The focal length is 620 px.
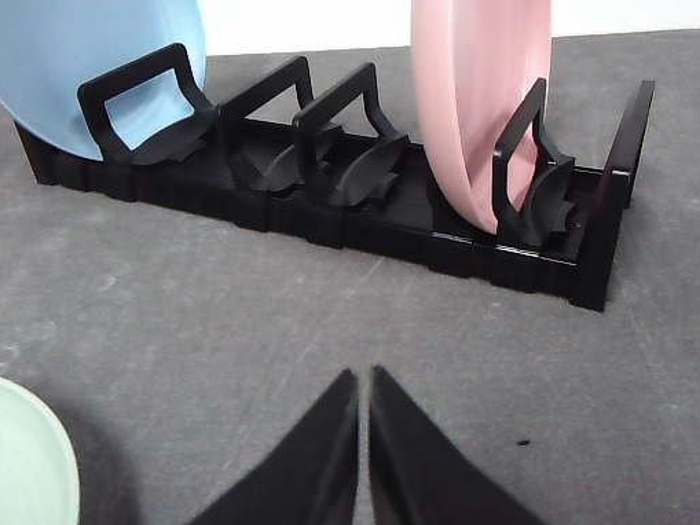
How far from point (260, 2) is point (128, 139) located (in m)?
0.297

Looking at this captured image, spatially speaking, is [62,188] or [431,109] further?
[62,188]

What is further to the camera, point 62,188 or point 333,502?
point 62,188

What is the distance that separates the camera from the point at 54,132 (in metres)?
0.415

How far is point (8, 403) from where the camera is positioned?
25.8cm

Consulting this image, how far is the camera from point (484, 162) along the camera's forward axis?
36.9 centimetres

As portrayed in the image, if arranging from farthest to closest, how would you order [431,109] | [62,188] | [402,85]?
[402,85] → [62,188] → [431,109]

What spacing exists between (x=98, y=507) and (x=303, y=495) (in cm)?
19.7

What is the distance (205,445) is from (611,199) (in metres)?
0.208

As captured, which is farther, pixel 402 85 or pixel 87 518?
pixel 402 85

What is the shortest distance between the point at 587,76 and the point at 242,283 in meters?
0.411

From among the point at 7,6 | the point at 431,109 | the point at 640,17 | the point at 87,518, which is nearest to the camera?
the point at 87,518

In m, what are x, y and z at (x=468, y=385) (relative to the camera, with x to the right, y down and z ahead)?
(0.053, 0.055, 0.279)

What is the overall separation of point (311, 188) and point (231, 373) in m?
0.124

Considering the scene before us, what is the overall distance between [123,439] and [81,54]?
0.303 meters

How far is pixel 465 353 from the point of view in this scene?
0.296 meters

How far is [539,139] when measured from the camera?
386 mm

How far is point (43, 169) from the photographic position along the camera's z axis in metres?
0.458

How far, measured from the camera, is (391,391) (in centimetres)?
11.5

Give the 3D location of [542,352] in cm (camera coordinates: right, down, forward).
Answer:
(9.1, 4.2, 29.3)

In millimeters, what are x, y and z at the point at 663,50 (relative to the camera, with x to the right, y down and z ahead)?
(321, -217, 627)

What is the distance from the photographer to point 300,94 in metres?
0.446

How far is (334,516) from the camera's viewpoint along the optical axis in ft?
0.282
